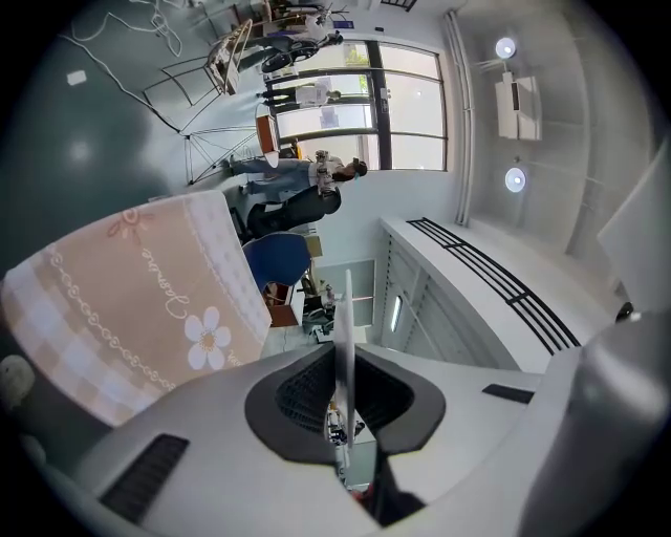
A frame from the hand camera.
**In this image, which is closer: pixel 385,169 or pixel 362,275?**
pixel 385,169

**Where along the depth axis is pixel 460,193, counting from the camera?**
roughly 3.3 m

**depth from camera for pixel 323,237**
roughly 3.8 m

**Say the depth of pixel 268,261.**
roughly 1.1 m

**Distance of pixel 356,294 relative to pixel 362,275?**
roughly 0.8 m

**whether pixel 356,294 is farther from the viewer than pixel 466,337
Yes or no?**
yes

